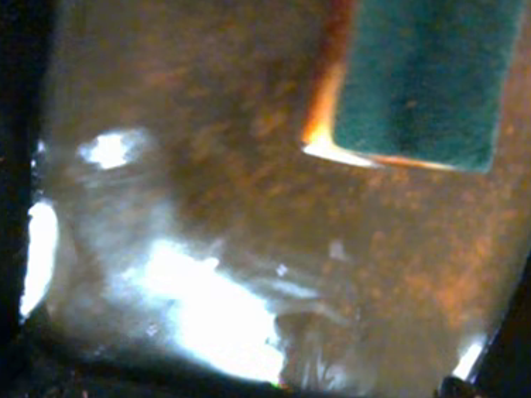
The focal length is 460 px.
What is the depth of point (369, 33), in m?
0.12
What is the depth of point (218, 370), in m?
0.18
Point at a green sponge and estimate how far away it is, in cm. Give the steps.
Position in the image: (425, 74)
Edges: (330, 49), (503, 88)
Span in the image = √((503 - 330)² + (88 - 49)²) = 177 px
Physical span ≈ 4.7 cm
Depth = focal length · physical span / span in the image = 460 · 4.7 / 177 = 12.2 cm
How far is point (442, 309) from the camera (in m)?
0.17
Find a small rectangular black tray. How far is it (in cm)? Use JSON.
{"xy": [3, 195], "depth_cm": 14.1}
